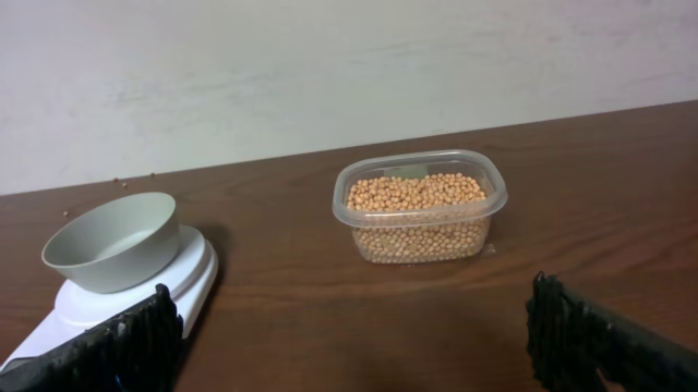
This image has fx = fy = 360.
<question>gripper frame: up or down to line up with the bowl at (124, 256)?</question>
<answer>down</answer>
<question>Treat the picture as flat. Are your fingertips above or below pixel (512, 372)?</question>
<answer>above</answer>
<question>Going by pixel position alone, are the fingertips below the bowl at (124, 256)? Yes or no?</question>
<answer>yes</answer>
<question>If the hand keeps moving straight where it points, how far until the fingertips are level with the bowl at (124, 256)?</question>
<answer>17.8 cm</answer>
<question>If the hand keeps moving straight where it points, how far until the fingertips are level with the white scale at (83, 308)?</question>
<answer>17.3 cm</answer>
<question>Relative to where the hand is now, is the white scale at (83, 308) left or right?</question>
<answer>left</answer>
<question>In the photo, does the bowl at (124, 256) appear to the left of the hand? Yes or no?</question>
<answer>yes</answer>
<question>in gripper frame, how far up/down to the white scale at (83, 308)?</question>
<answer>down: 15.5 cm</answer>
